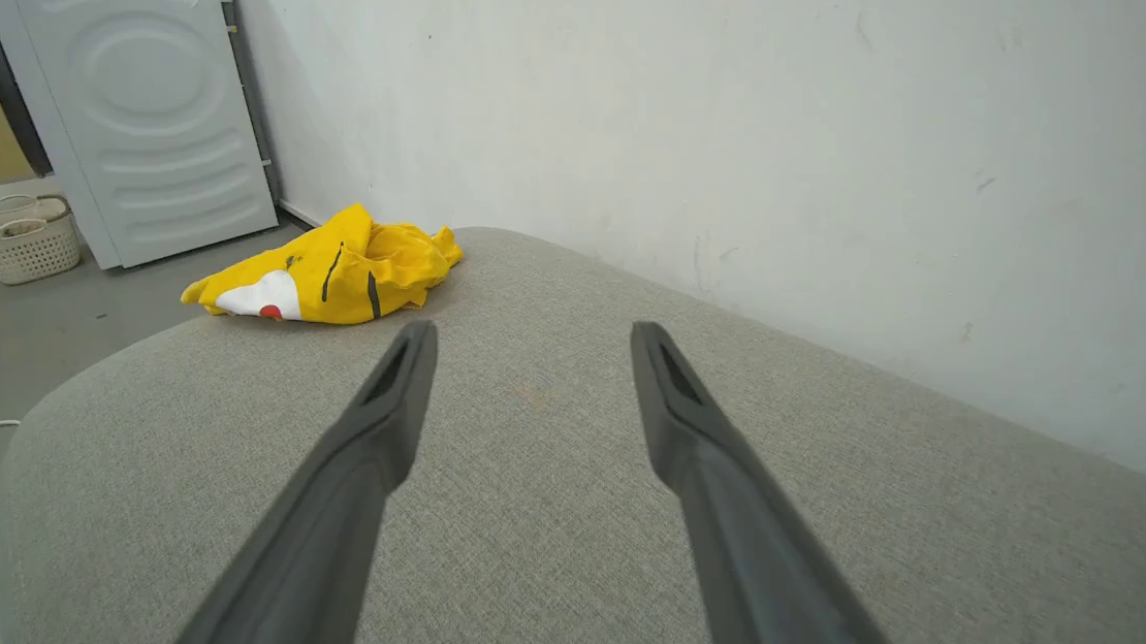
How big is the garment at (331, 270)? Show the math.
Physical size ≈ 23.5 cm
Endpoints: (204, 306), (454, 236)
Apparent size = √((454 - 204)² + (306 - 236)²) = 260 px
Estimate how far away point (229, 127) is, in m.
1.508
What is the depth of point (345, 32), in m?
1.039
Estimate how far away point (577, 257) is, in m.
0.589
